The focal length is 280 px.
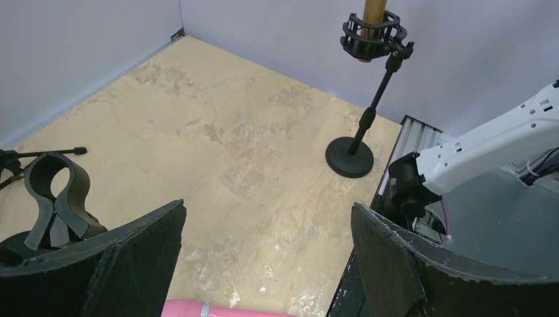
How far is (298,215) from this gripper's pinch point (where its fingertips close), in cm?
41.3

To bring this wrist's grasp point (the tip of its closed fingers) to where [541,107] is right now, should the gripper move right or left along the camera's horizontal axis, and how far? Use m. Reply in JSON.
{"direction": "right", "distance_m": 0.311}

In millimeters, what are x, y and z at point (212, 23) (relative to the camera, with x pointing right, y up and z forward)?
(-214, 412, 845)

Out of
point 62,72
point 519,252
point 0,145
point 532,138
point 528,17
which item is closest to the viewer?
point 532,138

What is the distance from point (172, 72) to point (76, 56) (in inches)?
8.45

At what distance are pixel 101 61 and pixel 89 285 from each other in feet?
2.648

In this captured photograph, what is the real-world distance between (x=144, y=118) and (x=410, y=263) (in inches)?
27.49

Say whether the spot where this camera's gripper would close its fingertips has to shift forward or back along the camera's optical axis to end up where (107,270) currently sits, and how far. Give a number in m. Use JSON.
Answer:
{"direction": "back", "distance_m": 0.069}

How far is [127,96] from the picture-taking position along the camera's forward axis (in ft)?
2.299

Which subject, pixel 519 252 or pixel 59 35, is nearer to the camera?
pixel 519 252

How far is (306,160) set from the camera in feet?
2.083

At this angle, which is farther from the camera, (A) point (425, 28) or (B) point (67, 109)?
(B) point (67, 109)

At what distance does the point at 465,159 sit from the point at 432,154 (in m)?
0.052

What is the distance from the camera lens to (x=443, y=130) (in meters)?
0.722

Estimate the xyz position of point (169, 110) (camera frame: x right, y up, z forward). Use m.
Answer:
(-0.279, 0.122, 0.686)

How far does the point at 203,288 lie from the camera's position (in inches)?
18.04

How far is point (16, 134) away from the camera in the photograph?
60.0 cm

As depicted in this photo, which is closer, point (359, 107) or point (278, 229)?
point (278, 229)

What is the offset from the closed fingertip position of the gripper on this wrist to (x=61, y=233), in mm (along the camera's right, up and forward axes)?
(-206, -45, 121)

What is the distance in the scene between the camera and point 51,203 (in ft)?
0.897

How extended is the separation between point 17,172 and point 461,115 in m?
0.943

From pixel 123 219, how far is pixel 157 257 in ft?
1.554

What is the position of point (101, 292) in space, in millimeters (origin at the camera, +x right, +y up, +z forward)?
(-50, -36, 76)

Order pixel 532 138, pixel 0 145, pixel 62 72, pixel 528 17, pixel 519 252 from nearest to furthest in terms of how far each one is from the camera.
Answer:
pixel 532 138, pixel 528 17, pixel 519 252, pixel 0 145, pixel 62 72

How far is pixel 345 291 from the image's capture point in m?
0.472

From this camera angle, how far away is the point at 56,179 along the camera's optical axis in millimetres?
547

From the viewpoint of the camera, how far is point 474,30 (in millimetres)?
547
